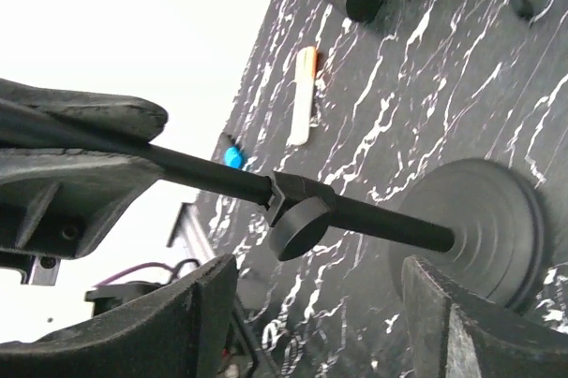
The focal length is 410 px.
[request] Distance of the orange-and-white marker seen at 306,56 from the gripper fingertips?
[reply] It measures 38.2 cm.
